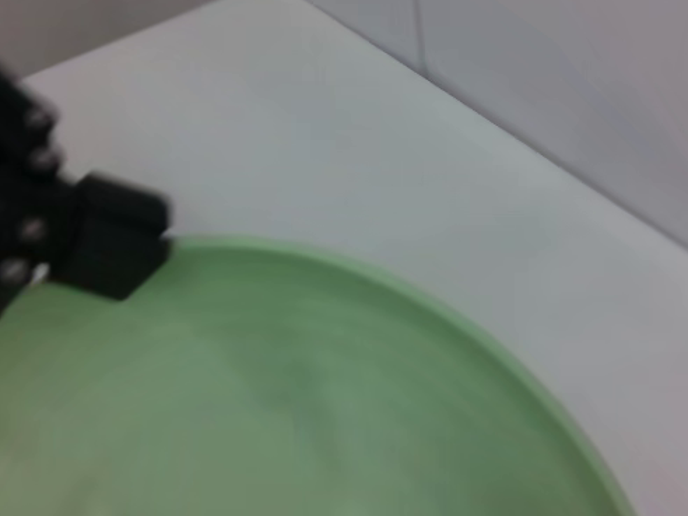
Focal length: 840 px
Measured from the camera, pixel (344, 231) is 47.8 cm away.
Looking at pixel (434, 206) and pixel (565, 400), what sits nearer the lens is pixel (565, 400).
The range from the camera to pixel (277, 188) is 51.5 cm.
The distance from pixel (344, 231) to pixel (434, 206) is 5.3 cm.
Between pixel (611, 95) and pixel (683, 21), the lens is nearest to pixel (683, 21).
